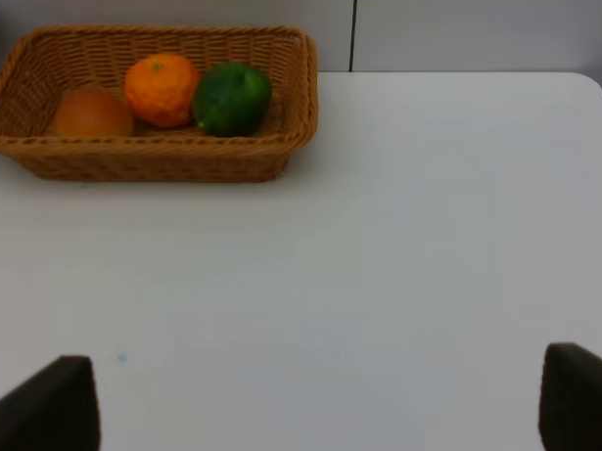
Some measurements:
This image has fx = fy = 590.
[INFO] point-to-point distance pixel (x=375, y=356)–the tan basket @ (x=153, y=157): 24.9 cm
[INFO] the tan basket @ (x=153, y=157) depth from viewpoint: 51.0 cm
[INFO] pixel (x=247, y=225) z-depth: 51.4 cm
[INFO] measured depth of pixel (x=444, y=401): 40.4 cm
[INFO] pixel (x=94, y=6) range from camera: 62.5 cm
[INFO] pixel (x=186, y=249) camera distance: 49.5 cm
